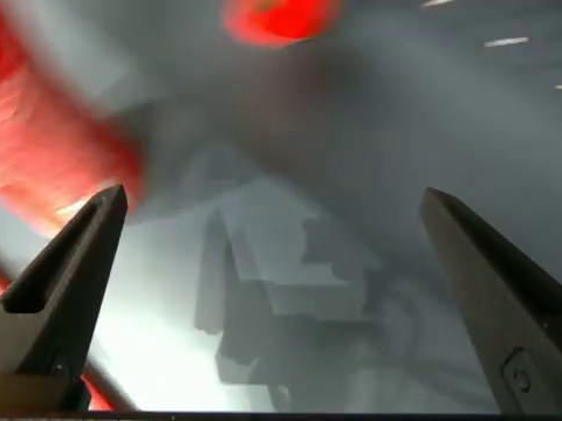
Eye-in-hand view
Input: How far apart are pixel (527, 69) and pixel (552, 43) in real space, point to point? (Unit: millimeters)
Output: 35 millimeters
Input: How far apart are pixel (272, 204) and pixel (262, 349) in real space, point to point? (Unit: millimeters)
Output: 89 millimeters
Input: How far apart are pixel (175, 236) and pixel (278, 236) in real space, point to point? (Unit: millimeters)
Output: 65 millimeters
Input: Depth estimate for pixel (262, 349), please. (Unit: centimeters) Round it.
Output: 21 centimeters
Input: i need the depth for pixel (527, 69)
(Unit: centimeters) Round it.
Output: 30 centimeters
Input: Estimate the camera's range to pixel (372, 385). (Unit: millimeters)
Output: 213 millimeters
